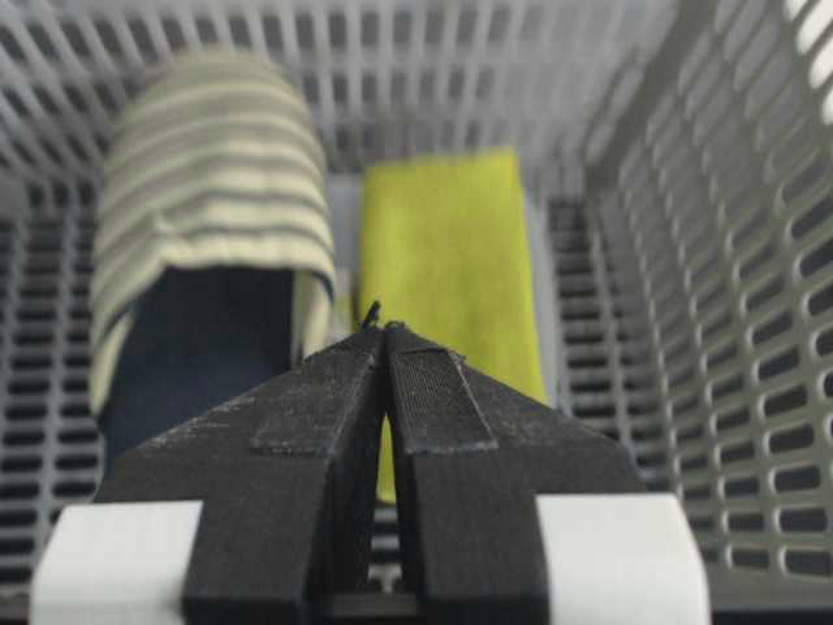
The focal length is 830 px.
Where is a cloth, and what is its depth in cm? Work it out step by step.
Location: (448, 259)
Opposite edges: (358, 291), (530, 273)
Size in the image = sqrt((530 - 358)^2 + (291 - 273)^2) = 173 px
Actual size ≈ 7.8 cm
Distance from the camera = focal length * actual size / size in the image = 830 * 7.8 / 173 = 37.4 cm
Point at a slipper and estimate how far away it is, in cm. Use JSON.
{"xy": [208, 195], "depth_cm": 35.6}
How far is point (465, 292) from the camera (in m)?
0.37
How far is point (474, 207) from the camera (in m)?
0.38
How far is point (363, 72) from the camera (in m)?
0.43
